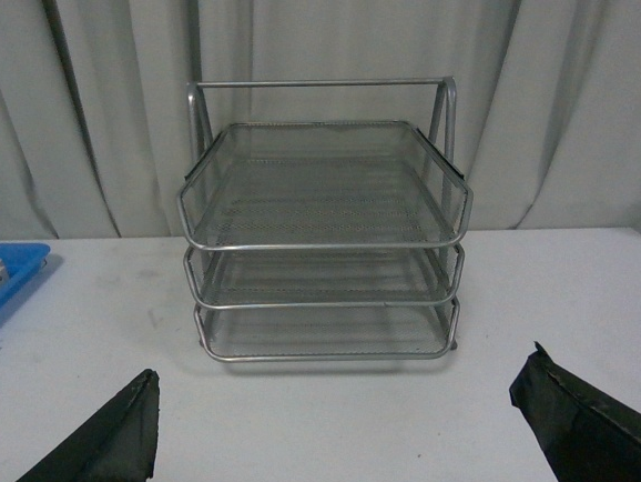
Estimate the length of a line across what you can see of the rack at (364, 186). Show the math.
Physical span ≈ 25.7 cm
Opposite edges: (182, 222), (468, 217)
Apparent span = √((468 - 182)² + (222 - 217)²) = 286 px
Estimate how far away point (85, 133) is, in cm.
65.0
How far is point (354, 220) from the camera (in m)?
0.509
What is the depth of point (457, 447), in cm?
38.7
